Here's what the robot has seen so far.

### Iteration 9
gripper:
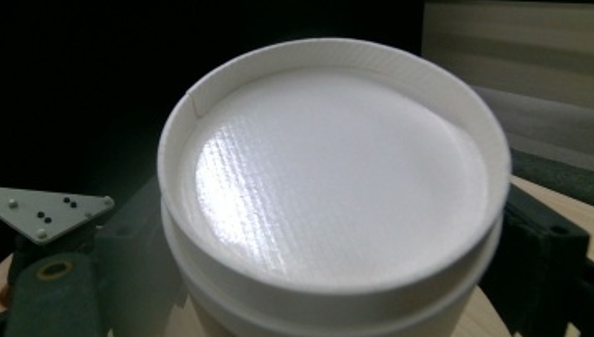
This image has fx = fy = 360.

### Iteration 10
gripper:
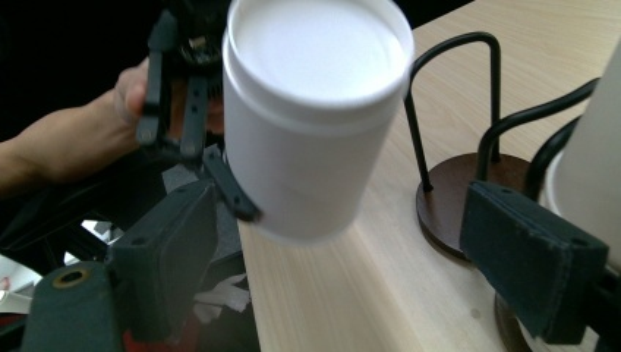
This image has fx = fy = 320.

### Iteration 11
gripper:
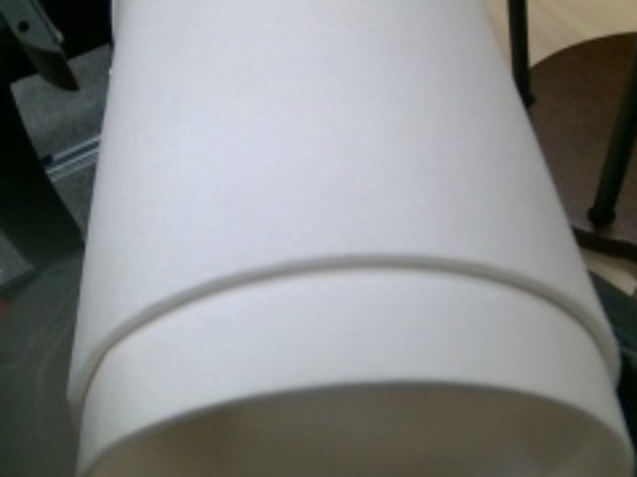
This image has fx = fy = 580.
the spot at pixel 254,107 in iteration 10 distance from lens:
0.105 m.
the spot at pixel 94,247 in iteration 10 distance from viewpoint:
1.450 m.
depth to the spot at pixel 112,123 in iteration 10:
0.319 m.
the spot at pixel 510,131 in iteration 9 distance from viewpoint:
1.784 m.
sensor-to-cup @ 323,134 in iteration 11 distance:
0.059 m.
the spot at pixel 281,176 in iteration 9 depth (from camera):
0.074 m.
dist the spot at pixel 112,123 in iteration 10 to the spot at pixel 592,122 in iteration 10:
0.364 m.
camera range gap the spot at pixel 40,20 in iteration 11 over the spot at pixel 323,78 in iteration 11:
0.075 m.
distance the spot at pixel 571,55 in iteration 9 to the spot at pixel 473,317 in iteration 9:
1.419 m.
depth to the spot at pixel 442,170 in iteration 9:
0.074 m.
